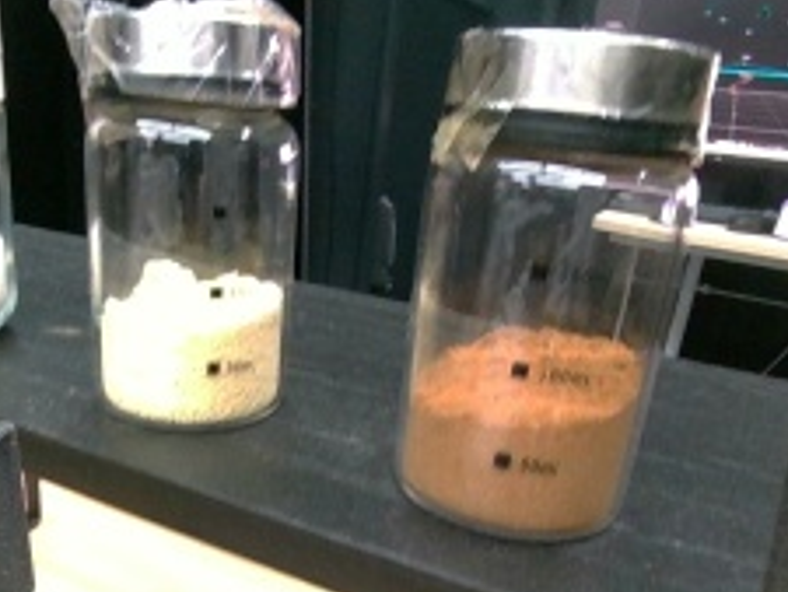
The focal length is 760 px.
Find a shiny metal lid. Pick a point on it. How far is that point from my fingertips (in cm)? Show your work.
Where the fingertips would meet: pixel (384, 440), depth ≈ 11.2 cm
Shiny metal lid: pixel (618, 75), depth ≈ 14.0 cm
Forward = object depth - fingertip depth = 14.0 - 11.2 = 2.8 cm
Right of the fingertips ≈ 4.5 cm
Down from the fingertips ≈ -6.6 cm
Total distance = √(forward² + right² + down²) = √(2.8² + 4.5² + (-6.6)²) = 8.5 cm
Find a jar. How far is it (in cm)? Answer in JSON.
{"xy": [576, 106], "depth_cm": 14.3}
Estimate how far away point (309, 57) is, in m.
1.472
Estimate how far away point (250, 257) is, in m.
0.204
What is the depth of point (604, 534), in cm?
18.2
